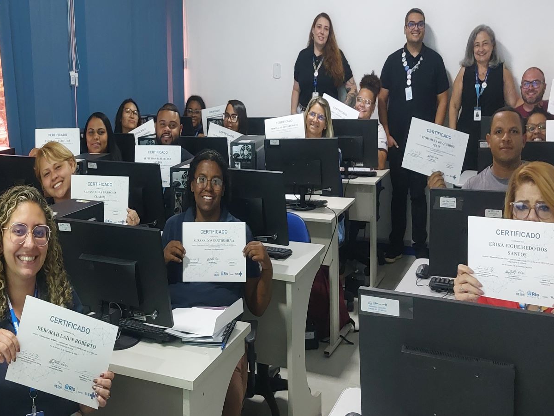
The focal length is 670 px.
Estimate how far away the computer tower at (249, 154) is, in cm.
439.8
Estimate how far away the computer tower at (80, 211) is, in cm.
258.2
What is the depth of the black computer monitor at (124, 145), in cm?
555.1
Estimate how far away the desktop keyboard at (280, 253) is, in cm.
313.4
